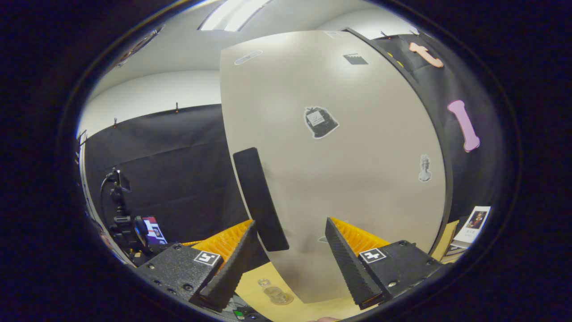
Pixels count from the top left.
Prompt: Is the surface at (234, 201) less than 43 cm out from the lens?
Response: no

